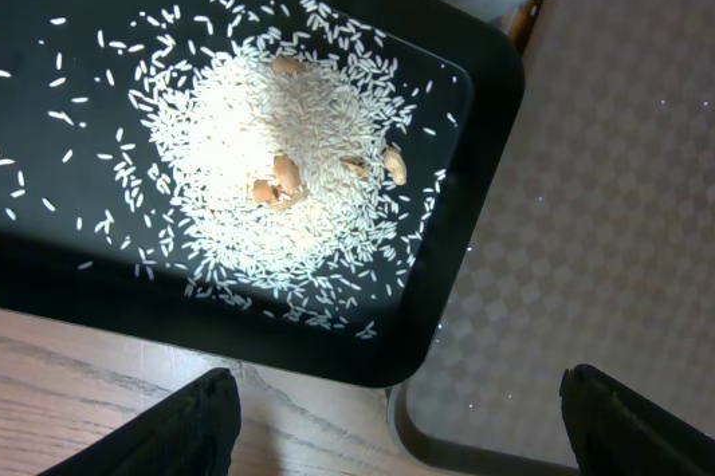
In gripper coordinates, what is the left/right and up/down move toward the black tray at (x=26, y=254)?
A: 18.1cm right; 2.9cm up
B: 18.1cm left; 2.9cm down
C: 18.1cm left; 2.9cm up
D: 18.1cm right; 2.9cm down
B

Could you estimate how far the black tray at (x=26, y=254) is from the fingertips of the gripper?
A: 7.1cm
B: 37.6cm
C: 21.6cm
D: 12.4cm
C

